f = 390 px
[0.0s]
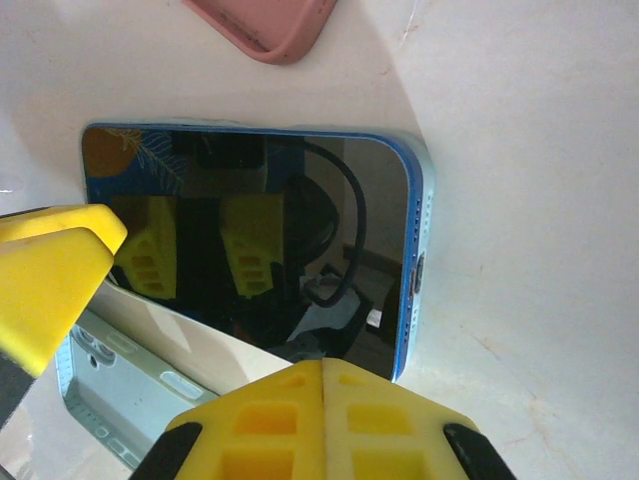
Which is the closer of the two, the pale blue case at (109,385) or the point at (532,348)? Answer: the point at (532,348)
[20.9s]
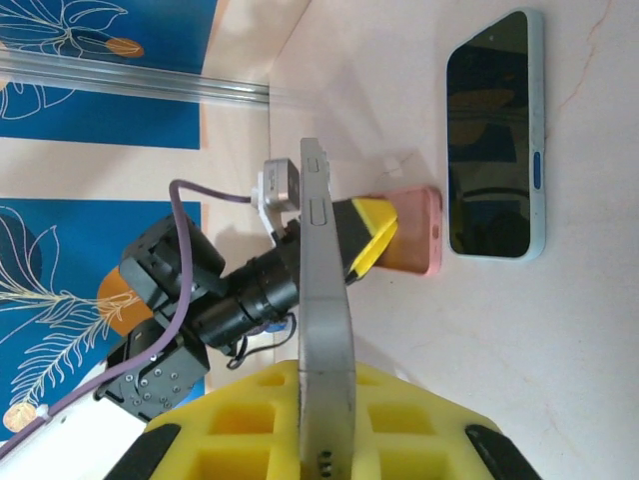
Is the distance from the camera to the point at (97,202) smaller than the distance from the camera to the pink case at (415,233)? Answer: nope
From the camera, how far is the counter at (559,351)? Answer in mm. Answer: about 217 mm
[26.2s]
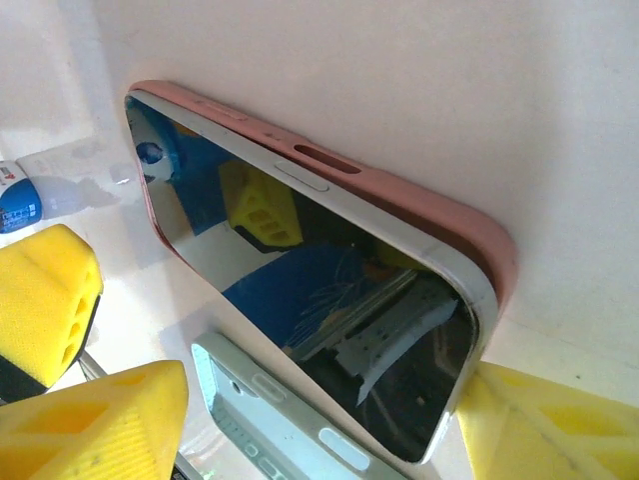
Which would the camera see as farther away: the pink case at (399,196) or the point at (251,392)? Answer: the point at (251,392)
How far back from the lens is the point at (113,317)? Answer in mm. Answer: about 350 mm
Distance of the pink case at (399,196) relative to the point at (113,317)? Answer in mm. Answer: about 339 mm
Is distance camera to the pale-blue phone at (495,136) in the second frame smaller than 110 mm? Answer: nope
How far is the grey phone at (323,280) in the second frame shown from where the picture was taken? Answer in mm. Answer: about 72 mm
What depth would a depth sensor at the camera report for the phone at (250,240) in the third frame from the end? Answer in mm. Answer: about 131 mm
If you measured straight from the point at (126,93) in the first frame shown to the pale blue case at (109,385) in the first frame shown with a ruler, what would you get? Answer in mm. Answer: about 154 mm
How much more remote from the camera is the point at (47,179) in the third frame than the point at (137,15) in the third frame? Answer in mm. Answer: about 179 mm
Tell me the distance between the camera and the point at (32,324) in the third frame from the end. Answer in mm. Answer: about 104 mm
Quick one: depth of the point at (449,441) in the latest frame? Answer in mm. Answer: about 119 mm
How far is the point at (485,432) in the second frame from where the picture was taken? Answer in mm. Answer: about 62 mm
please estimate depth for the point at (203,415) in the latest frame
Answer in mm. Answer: about 277 mm
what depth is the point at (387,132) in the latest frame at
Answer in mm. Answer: about 94 mm
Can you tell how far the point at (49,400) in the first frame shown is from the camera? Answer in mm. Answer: about 266 mm
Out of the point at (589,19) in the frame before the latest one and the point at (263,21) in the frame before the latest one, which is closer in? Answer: the point at (589,19) in the frame before the latest one
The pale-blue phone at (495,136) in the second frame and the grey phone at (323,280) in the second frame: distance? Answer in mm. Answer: about 218 mm
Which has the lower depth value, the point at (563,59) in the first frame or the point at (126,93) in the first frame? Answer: the point at (563,59) in the first frame
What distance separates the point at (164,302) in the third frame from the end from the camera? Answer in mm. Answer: about 161 mm
